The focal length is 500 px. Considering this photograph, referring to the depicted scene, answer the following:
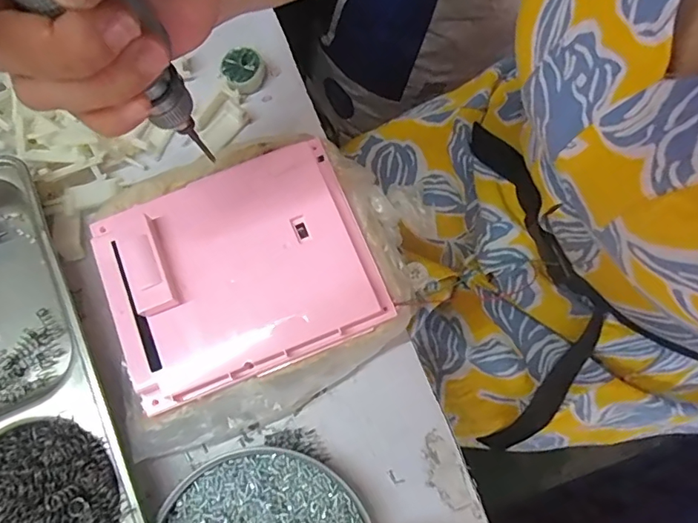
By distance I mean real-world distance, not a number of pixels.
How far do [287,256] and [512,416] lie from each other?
0.822 feet

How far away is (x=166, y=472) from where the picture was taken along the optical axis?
1.031 ft

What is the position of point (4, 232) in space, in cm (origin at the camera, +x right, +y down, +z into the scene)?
(-25.2, -2.1, 35.0)

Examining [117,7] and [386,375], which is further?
[386,375]

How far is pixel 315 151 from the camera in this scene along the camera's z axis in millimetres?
334

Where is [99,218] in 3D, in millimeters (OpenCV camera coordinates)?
(-163, -28, 317)

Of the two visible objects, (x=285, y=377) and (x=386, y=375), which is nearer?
(x=285, y=377)

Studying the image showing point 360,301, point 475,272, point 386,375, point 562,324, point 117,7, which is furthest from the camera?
point 475,272

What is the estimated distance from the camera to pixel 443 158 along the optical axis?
459 mm

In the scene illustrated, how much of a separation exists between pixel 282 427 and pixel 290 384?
0.133 ft

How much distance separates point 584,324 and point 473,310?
0.431 ft

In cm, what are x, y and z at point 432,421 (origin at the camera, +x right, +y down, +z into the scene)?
(5.4, 10.5, 33.4)

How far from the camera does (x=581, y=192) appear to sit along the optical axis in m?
0.27

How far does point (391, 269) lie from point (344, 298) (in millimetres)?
41

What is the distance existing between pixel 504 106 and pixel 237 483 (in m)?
0.37

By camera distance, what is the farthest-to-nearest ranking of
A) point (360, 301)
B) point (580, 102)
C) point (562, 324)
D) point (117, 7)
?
point (562, 324) → point (360, 301) → point (580, 102) → point (117, 7)

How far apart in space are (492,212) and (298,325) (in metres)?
0.20

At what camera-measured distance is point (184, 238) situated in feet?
0.99

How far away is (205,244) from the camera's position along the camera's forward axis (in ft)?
0.99

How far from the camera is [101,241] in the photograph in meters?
0.30

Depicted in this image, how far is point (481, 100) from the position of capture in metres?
0.46

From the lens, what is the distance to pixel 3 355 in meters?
0.32

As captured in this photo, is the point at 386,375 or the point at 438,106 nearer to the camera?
the point at 386,375
